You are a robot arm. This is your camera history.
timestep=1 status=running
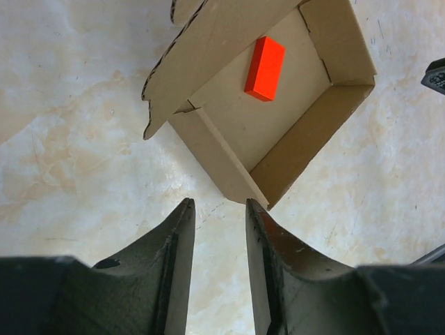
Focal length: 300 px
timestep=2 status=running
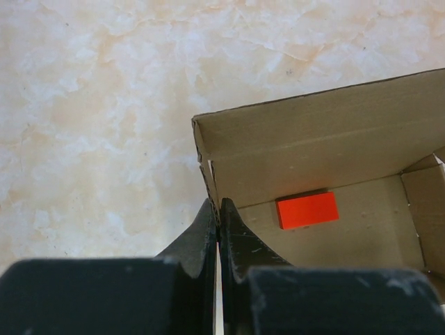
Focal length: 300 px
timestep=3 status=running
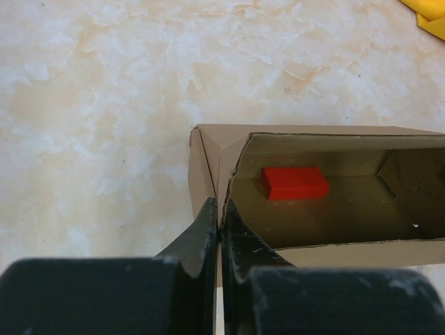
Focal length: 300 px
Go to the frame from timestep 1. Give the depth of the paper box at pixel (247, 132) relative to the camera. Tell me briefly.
Depth: 27.0cm.

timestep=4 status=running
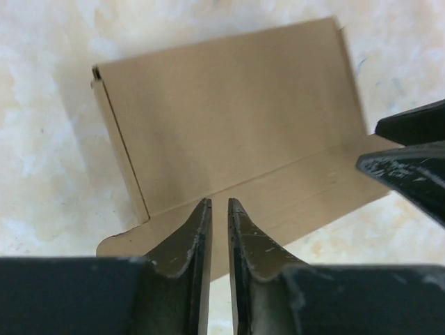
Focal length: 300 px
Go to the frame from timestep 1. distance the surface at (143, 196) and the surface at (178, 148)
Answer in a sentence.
The distance is about 4.6cm.

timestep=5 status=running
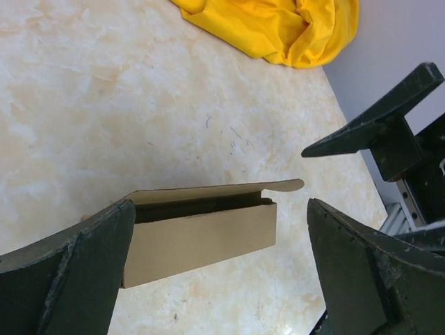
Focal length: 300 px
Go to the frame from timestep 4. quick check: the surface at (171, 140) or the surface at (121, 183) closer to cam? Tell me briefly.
The surface at (171, 140), by the look of it.

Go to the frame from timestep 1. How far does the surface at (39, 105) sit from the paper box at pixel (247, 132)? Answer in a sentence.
That's roughly 16.1cm.

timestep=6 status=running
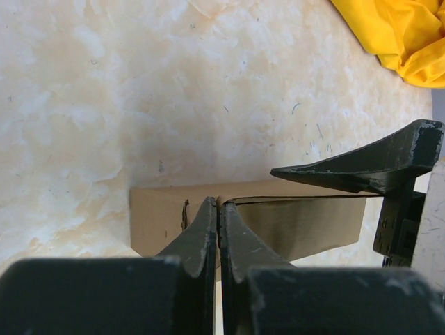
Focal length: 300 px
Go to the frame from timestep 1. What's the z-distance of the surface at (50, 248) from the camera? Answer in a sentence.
That's 19.3cm.

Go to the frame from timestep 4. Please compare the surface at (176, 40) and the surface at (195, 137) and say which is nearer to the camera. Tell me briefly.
Closer: the surface at (195, 137)

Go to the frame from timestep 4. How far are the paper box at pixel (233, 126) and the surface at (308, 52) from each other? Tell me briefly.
Straight line: 8.0cm.

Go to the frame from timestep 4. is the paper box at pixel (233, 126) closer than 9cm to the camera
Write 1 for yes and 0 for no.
0

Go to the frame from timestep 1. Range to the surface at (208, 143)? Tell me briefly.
About 20.6cm from the camera.

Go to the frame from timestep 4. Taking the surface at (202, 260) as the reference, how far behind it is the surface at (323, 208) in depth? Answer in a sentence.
The gap is 11.6cm.

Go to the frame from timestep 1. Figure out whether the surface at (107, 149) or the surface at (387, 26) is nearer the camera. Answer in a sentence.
The surface at (107, 149) is closer.

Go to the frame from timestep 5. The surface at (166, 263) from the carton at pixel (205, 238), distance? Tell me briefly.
Around 4.2cm, point to point.

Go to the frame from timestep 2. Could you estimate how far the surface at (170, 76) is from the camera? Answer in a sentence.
It's roughly 29.7cm from the lens.

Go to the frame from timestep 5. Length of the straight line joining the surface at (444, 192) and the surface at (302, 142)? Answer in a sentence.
They're about 36.0cm apart.

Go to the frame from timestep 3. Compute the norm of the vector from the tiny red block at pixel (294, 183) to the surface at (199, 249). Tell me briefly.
roughly 16.5cm

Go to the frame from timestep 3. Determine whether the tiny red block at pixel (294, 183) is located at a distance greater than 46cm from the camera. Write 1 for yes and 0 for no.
0

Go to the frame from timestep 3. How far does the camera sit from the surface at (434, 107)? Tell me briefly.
Looks like 32.3cm.

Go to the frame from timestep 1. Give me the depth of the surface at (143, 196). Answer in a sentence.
It's roughly 22.4cm from the lens.

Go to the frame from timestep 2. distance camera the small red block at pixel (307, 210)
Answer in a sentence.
It's 26.1cm away.

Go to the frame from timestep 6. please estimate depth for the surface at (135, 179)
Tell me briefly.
Roughly 25.0cm from the viewpoint.

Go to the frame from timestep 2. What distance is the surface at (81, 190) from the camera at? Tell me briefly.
Maybe 27.2cm.

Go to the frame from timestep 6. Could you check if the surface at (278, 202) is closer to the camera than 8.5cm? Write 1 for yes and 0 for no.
0

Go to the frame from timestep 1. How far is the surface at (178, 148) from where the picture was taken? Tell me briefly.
Roughly 23.7cm from the viewpoint.

